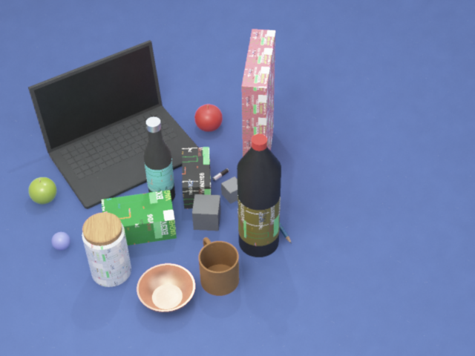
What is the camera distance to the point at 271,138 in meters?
1.944

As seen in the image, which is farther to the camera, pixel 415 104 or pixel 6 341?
pixel 415 104

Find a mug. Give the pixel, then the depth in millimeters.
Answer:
(218, 261), 1714 millimeters

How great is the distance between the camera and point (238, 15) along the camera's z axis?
2.339m

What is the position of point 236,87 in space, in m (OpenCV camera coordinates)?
(-0.003, -0.238, 2.122)

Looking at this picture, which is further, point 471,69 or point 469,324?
point 471,69

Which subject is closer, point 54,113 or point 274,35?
point 274,35

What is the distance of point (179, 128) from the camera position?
6.559 ft

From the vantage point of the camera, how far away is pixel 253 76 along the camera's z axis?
1674mm

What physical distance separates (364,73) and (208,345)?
3.003ft

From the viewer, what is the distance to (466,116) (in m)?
2.030

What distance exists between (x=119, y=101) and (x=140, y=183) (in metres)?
0.231

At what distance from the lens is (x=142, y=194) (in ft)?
5.832

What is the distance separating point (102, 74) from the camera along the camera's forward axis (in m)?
1.909

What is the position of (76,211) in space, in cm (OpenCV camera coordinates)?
(-36.5, 7.5, 183.6)

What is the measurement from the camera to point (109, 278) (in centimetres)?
166.2

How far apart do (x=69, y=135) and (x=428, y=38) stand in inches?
40.36

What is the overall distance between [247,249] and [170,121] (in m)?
0.454
